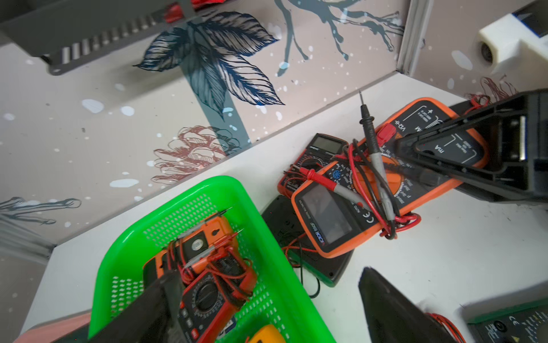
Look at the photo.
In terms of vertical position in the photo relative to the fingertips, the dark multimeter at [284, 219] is further up.
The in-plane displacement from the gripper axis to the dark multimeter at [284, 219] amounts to 2.7 cm right and 15.7 cm down.
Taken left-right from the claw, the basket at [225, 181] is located 8.6 cm left.
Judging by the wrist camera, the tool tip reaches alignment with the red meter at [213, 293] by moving down.
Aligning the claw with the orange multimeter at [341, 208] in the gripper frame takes 7.4 cm right and 3.8 cm down.
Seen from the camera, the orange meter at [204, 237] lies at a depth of 36.9 cm.
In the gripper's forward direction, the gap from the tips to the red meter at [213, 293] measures 11.5 cm.
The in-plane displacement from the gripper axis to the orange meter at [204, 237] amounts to 12.6 cm left and 19.0 cm down.
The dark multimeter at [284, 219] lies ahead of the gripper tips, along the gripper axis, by 22.0 cm.
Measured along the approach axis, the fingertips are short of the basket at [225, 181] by 25.7 cm.
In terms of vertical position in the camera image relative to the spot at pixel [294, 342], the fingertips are further up.
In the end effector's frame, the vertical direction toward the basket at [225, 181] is down.
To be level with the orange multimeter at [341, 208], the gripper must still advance 9.9 cm.
